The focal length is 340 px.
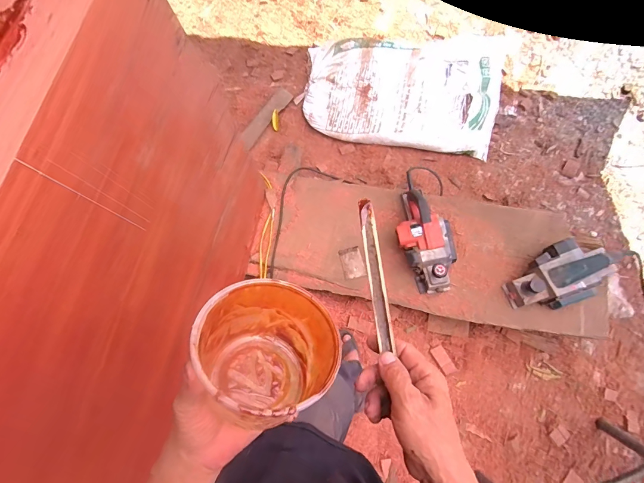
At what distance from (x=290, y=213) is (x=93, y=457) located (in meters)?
0.92

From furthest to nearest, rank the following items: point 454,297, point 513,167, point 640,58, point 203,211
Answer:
1. point 640,58
2. point 513,167
3. point 454,297
4. point 203,211

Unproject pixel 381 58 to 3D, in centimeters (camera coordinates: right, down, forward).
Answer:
(27.1, -83.8, 155.4)

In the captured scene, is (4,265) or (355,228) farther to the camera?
(355,228)

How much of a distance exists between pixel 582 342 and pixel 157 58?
4.944 ft

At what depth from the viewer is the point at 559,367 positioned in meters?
1.17

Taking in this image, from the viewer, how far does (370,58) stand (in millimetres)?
1554

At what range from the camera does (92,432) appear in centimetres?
63.4

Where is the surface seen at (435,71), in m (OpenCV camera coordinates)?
(0.503, -0.754, 1.506)

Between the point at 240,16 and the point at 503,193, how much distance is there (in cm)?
162.2

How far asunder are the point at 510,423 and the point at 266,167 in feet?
4.31

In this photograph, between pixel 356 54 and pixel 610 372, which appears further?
pixel 356 54

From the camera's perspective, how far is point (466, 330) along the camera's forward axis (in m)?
1.19

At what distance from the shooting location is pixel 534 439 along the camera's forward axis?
3.656 feet

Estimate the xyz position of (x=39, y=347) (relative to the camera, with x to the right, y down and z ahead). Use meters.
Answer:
(-0.424, 0.159, 0.510)

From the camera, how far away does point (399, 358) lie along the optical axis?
36.2cm

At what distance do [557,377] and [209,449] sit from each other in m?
1.28

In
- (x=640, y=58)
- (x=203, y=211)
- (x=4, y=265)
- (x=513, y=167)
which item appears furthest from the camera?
(x=640, y=58)

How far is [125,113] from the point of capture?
0.60 m

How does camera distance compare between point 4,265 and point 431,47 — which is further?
point 431,47

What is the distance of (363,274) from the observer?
1.20 metres

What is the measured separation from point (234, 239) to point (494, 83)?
1.29 metres

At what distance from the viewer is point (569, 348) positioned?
1181mm
